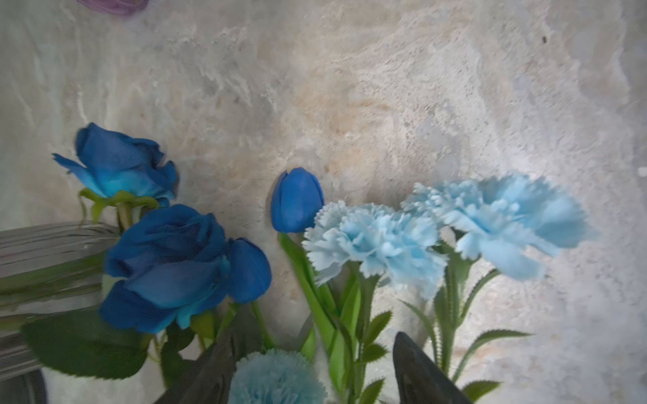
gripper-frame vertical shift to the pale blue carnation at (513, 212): 0.046 m up
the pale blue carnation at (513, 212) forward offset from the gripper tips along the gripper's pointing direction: 0.017 m
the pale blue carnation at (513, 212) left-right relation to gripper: right
